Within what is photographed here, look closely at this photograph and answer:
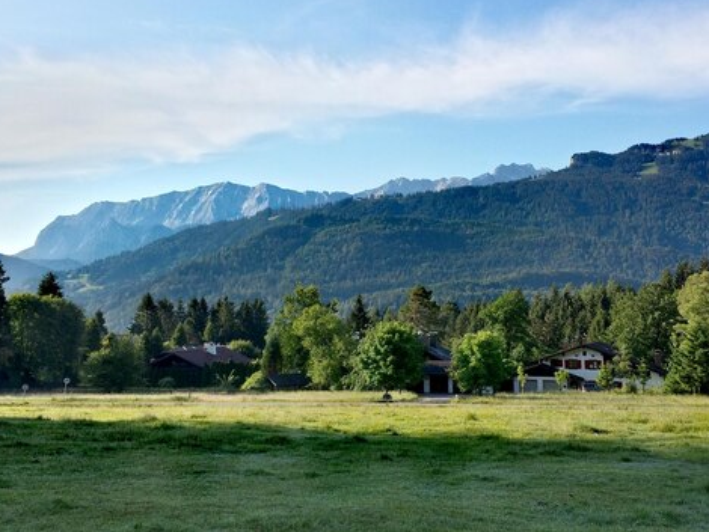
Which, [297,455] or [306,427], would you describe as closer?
[297,455]

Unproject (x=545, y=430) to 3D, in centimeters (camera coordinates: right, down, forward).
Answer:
(957, 825, 4205)

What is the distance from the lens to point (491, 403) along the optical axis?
2826 inches

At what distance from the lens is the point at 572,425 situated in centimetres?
4397

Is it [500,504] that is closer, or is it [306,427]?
[500,504]

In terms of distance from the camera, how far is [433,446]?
3567 centimetres

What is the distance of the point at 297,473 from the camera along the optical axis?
2767cm

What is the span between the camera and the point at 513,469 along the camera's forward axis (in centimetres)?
2896

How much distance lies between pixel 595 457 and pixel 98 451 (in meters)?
19.2

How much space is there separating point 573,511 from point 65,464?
17.1 meters

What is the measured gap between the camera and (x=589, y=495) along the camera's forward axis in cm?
2339

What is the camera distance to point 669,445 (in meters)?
36.8

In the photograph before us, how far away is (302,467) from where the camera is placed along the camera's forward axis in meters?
29.1

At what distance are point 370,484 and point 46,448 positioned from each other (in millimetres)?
14298

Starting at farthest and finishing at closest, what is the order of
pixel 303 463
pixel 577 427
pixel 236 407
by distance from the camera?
pixel 236 407 → pixel 577 427 → pixel 303 463

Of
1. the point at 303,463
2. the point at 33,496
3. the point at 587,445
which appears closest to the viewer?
the point at 33,496

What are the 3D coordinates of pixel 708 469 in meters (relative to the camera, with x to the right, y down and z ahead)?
(12.55, 7.23, 29.74)

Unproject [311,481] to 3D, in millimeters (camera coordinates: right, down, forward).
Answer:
(-1323, 6666, 26067)

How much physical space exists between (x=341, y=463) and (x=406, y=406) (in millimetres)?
34744

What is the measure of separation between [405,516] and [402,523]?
97 cm

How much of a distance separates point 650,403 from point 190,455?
4890 centimetres

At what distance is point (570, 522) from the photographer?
19.6 meters

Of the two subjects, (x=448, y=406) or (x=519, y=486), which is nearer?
(x=519, y=486)
